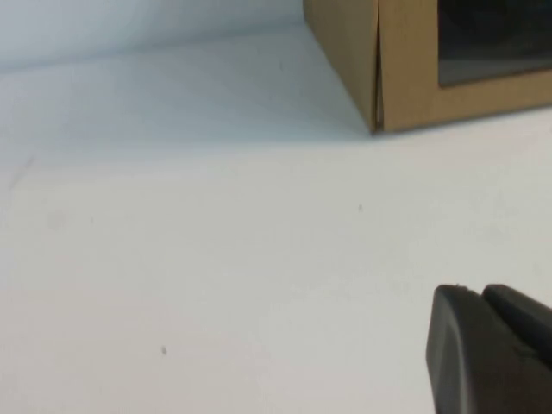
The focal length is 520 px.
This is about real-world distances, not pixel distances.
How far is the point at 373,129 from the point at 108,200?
0.229 m

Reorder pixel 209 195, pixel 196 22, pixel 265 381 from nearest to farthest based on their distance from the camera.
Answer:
pixel 265 381 → pixel 209 195 → pixel 196 22

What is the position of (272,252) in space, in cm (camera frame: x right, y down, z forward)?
(0.0, 2.8, 36.4)

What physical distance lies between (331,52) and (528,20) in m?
0.187

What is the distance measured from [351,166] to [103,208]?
8.00 inches

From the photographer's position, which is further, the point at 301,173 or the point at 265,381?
the point at 301,173

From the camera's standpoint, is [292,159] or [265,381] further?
[292,159]

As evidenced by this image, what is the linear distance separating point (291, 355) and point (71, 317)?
147 millimetres

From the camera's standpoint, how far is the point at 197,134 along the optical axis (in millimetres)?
496

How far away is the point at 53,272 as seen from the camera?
14.77 inches

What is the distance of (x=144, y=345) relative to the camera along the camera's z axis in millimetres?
317

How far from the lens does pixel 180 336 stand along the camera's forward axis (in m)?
0.319

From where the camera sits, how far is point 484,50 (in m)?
0.408

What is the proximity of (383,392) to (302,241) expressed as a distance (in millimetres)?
124

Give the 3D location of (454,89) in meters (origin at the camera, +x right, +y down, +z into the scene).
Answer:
(0.143, -0.097, 0.417)

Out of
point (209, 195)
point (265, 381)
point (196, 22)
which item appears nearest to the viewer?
point (265, 381)

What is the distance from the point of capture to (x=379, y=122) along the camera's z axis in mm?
438

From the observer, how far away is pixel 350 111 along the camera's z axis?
49.1 centimetres

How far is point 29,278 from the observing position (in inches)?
14.74

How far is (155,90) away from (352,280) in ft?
1.140

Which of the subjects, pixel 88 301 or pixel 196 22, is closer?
pixel 88 301

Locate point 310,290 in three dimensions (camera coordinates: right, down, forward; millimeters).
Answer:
(24, 50, 334)

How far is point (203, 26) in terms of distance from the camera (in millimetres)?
635
